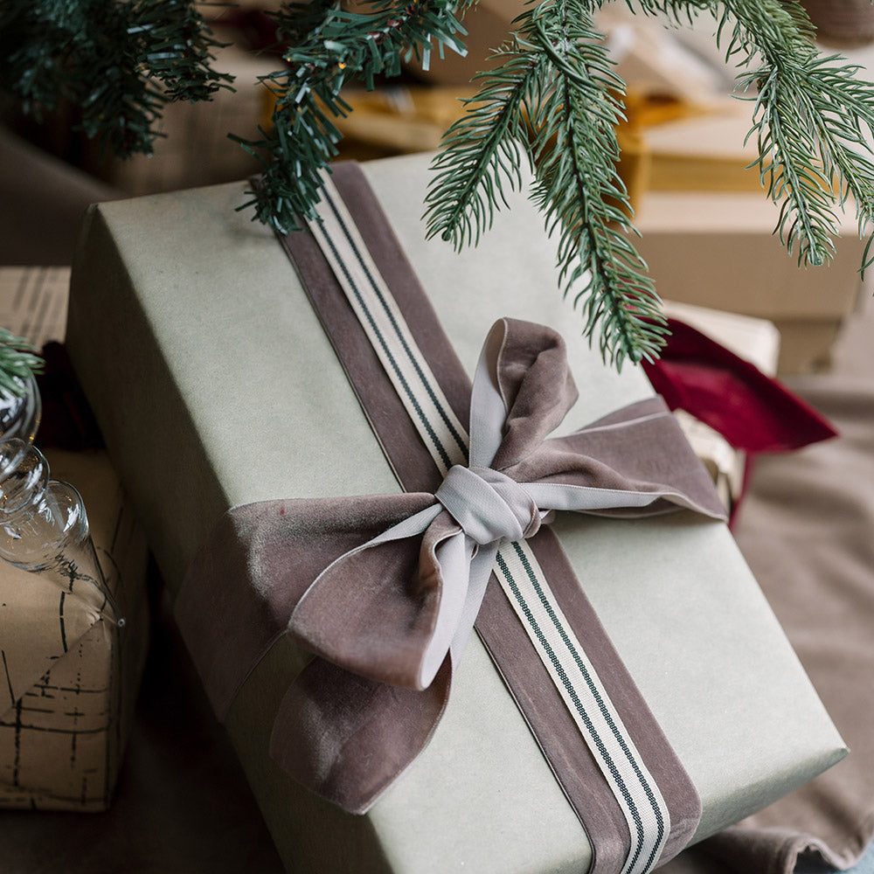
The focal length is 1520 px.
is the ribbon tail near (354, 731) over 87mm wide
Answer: nope
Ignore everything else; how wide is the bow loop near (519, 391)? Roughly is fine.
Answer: 39mm
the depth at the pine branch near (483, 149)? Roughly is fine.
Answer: 530mm
